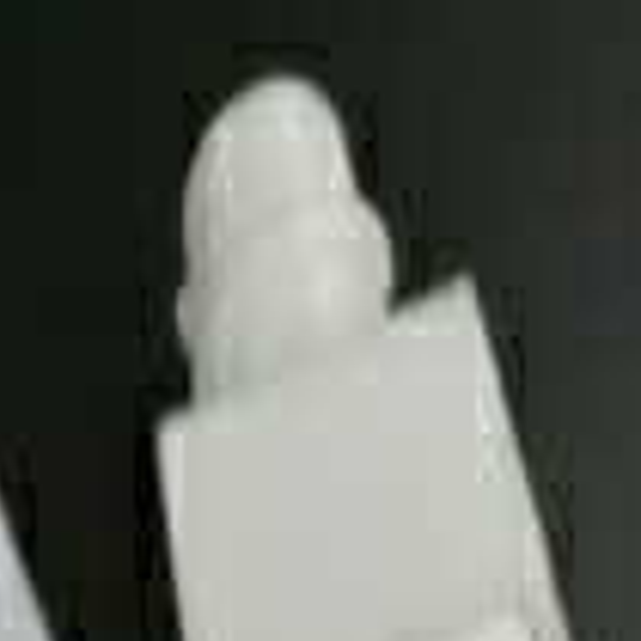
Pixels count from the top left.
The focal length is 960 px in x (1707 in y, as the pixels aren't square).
Could you estimate how far the spot at <265, 204> is from the camera?
Answer: around 10.7 cm
Could you estimate how far the spot at <39, 393> is from the camera?
Answer: around 12.8 cm
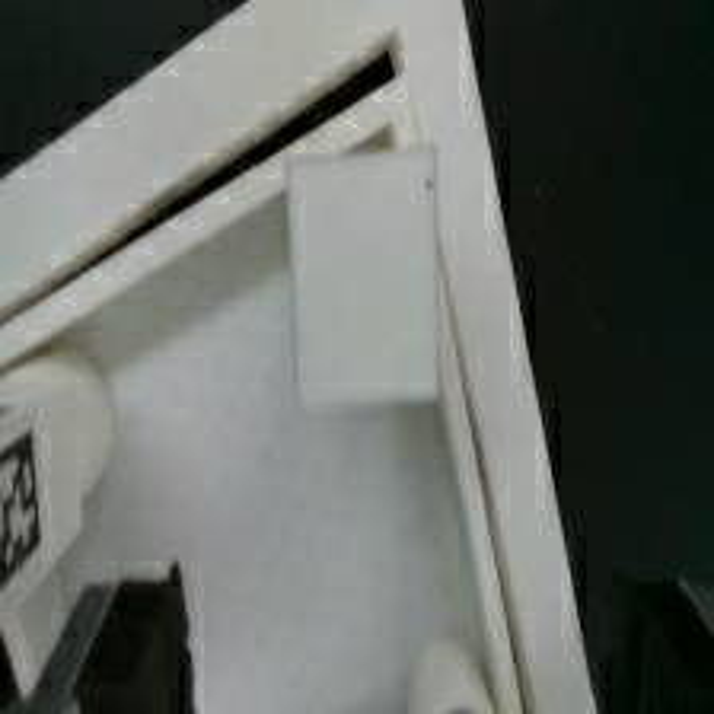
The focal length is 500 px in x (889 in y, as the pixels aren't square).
Could you estimate how far the spot at <549, 447> is from the camera?
Answer: around 20.6 cm
Could you estimate how far the spot at <511, 616> is from the camera?
Answer: around 18.6 cm
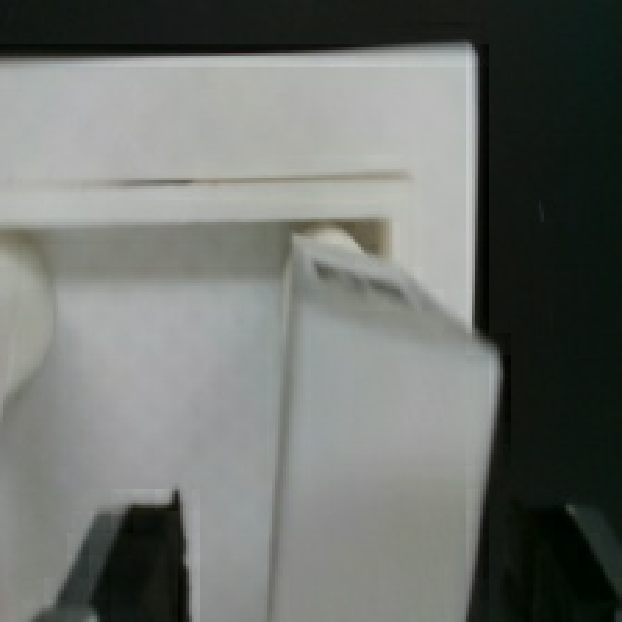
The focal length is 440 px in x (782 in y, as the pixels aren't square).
Could you estimate how far the spot at <534, 451> is from the camera?
Answer: around 18.6 cm
Could you estimate how far the spot at <534, 456> is from the camera?
Answer: around 18.6 cm
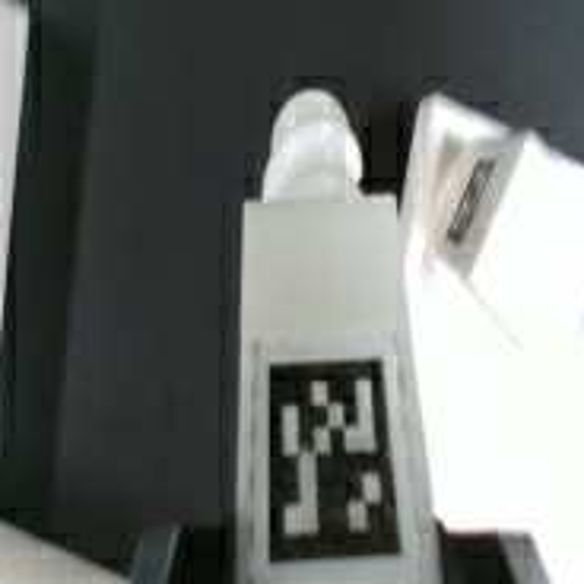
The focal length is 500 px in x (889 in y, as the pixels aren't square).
Could you estimate how far the spot at <134, 309> is from the camera?
Answer: around 24.8 cm
Could you estimate how far the spot at <14, 458> is from the camera?
Answer: around 25.9 cm
